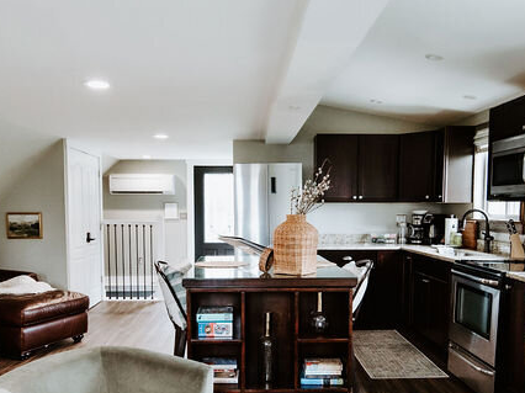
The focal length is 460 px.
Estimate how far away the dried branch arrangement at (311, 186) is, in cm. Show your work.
Edges: (290, 212), (331, 176)
Actual size ≈ 33.3 cm
Size in pixels = √((331 - 290)² + (212 - 176)²) = 55 px
Distance = focal length · actual size / size in pixels = 460 · 33.3 / 55 = 278.5 cm
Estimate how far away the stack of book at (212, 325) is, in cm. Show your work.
Edges: (195, 321), (233, 321)
Actual size ≈ 21.2 cm
Size in pixels = 233 - 195 = 38 px
Distance = focal length · actual size / size in pixels = 460 · 21.2 / 38 = 256.6 cm
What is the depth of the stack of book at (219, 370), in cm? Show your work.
Edges: (201, 360), (237, 360)
Actual size ≈ 20.5 cm
Size in pixels = 237 - 201 = 36 px
Distance = focal length · actual size / size in pixels = 460 · 20.5 / 36 = 261.9 cm
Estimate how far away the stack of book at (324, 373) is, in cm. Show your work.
Edges: (300, 372), (343, 372)
Actual size ≈ 24.1 cm
Size in pixels = 343 - 300 = 43 px
Distance = focal length · actual size / size in pixels = 460 · 24.1 / 43 = 257.8 cm
